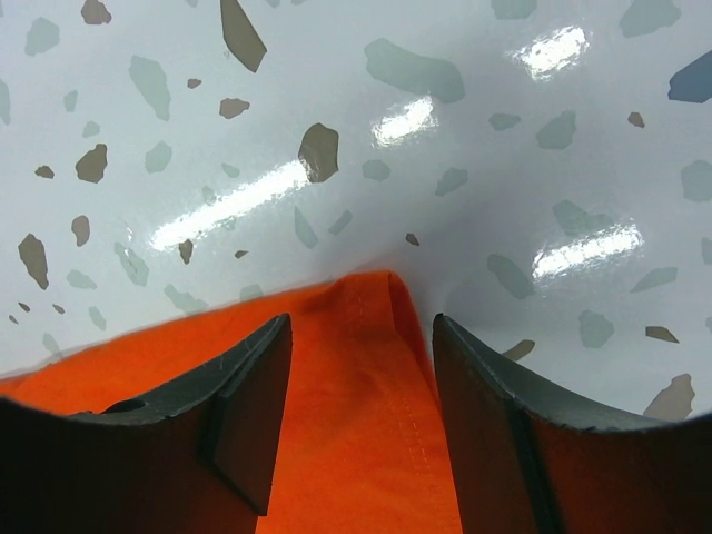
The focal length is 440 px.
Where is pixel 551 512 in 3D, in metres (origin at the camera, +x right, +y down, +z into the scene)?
(0.027, 0.035, 0.063)

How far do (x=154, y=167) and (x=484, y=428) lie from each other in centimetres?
14.3

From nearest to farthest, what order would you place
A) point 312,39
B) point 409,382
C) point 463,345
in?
1. point 463,345
2. point 312,39
3. point 409,382

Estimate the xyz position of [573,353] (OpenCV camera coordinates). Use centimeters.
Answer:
(7.1, 2.7, 14.9)

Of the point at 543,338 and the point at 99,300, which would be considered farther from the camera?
the point at 99,300

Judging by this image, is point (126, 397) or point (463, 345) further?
point (126, 397)

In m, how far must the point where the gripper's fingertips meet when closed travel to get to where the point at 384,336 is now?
0.013

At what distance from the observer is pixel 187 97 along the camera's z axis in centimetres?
14.8

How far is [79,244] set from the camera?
0.180 meters

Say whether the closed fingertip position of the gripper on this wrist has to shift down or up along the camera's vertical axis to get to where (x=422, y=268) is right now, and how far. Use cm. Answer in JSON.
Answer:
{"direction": "up", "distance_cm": 2.0}

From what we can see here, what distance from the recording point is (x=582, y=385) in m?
0.152

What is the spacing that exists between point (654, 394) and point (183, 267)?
17.8cm

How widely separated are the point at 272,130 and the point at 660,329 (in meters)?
0.143

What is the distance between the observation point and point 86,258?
0.182 metres

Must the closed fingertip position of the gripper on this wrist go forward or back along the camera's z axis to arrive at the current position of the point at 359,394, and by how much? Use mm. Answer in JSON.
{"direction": "forward", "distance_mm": 22}

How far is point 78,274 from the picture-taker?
0.186 m

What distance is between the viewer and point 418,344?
15.9 cm

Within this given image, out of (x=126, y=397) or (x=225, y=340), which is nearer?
(x=225, y=340)

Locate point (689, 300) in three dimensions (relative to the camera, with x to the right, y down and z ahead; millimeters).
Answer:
(101, 8, 135)

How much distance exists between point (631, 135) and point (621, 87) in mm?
14

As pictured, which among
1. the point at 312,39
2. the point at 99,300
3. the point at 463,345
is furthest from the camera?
the point at 99,300

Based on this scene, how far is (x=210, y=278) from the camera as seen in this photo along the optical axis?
17.1 centimetres

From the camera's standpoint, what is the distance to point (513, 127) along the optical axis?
0.129 metres

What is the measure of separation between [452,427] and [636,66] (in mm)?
111

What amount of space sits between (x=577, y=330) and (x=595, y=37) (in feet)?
0.290

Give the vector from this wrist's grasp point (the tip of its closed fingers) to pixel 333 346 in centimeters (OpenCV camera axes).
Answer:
(-1.1, 0.9, 1.6)

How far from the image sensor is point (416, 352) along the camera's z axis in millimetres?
160
